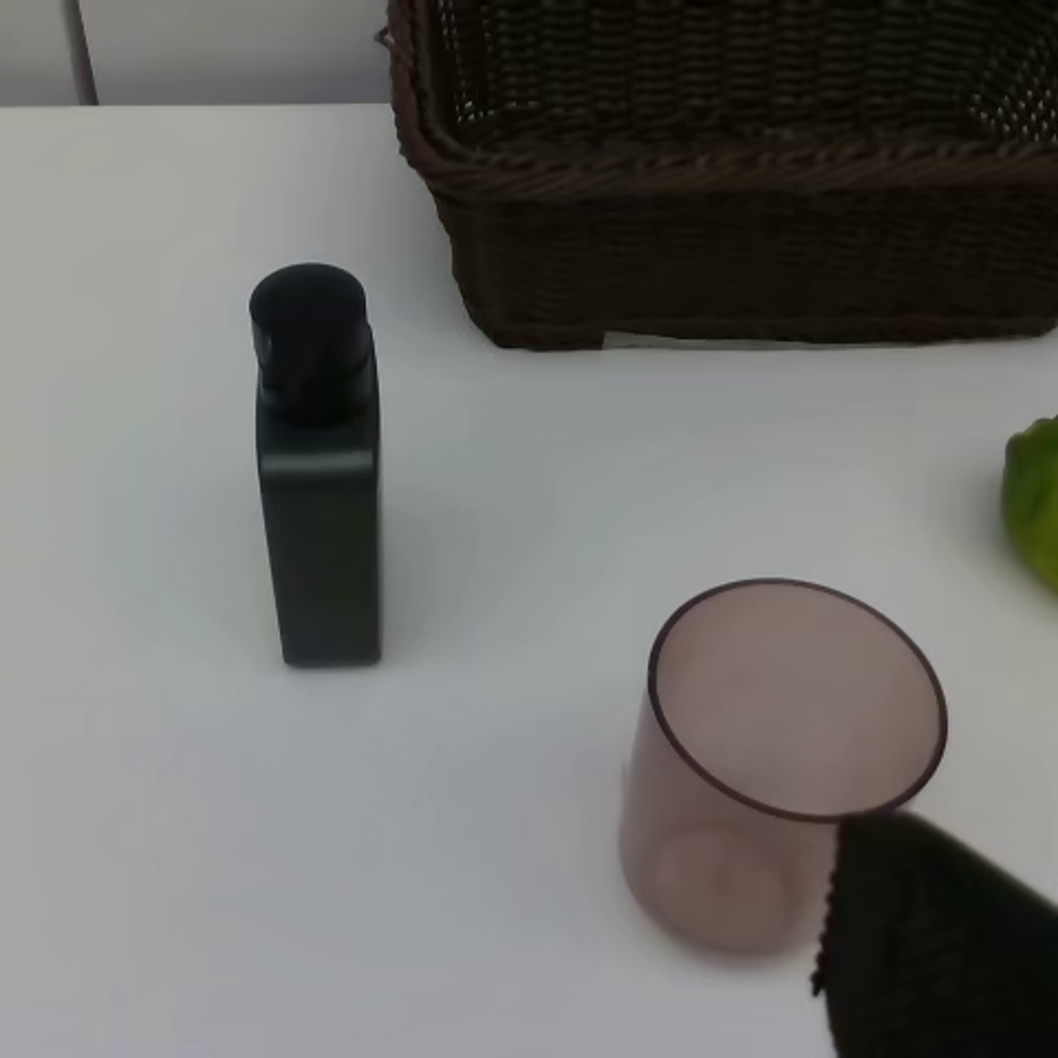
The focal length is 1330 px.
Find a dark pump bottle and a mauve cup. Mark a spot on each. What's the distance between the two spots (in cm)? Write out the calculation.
Dark pump bottle: pixel (316, 406), depth ≈ 35.2 cm
Mauve cup: pixel (796, 706), depth ≈ 35.0 cm
Gap across the image ≈ 14.8 cm
Depth gap = 35.2 − 35.0 = 0.2 cm
Total distance = √(gap across the image² + depth gap²) = √(14.8² + 0.2²) = 14.8 cm
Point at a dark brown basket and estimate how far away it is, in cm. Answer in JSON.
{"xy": [805, 170], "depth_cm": 44.2}
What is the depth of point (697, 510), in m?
0.478
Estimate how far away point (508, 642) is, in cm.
44.4
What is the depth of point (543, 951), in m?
0.375
